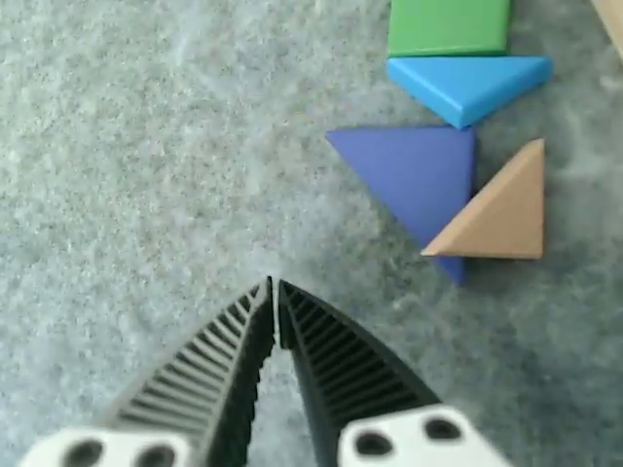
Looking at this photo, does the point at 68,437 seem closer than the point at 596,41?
Yes

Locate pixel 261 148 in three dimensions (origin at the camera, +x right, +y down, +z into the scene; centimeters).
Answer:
(-1.3, -2.6, 14.5)

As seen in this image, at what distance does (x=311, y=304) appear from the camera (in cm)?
11.4

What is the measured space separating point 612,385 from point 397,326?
0.057 m

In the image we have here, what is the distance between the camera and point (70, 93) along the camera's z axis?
0.165 metres

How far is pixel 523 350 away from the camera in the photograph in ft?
0.401

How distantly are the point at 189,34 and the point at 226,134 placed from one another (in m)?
0.039

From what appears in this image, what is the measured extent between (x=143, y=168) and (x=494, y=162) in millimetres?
114

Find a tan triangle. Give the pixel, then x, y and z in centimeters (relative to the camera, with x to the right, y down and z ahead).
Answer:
(502, 215), at (5.2, -0.3, 11.4)

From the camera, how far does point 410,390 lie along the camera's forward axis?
85mm

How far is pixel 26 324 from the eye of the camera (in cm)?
16.3

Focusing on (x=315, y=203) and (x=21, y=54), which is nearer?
(x=315, y=203)

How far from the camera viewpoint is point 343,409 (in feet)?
0.270

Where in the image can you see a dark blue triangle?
(413, 174)

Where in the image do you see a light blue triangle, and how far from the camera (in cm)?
(468,84), 12.1 cm

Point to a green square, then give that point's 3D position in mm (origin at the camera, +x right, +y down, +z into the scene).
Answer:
[448,24], at (41, -57, 124)

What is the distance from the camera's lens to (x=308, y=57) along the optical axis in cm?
14.3

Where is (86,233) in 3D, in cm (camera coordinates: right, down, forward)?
(-7.7, 0.2, 15.9)

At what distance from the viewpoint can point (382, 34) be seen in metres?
0.138

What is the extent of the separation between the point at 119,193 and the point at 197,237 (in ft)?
0.113

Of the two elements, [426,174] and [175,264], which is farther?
[175,264]
